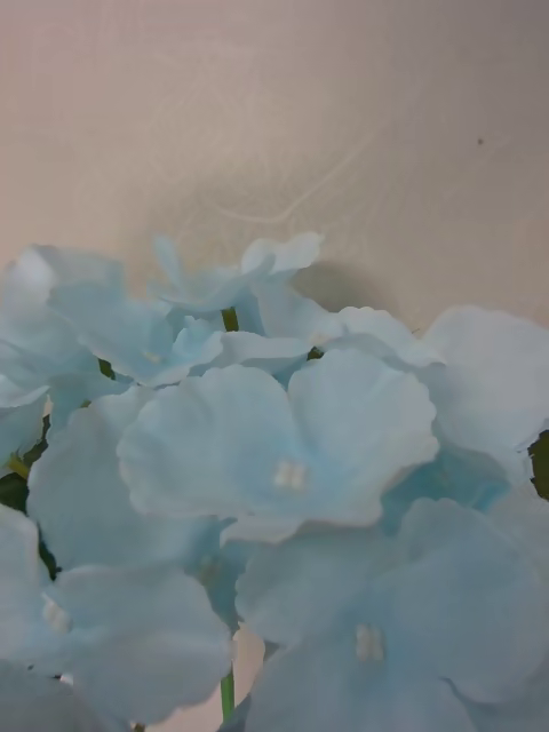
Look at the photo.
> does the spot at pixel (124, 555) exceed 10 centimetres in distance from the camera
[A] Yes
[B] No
[B]
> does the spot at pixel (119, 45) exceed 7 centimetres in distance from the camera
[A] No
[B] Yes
[B]
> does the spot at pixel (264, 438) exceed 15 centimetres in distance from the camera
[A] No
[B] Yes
[A]
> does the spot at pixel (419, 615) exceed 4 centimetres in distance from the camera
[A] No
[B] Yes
[B]
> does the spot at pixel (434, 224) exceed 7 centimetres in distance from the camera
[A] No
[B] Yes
[B]
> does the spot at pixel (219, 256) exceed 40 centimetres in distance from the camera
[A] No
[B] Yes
[A]
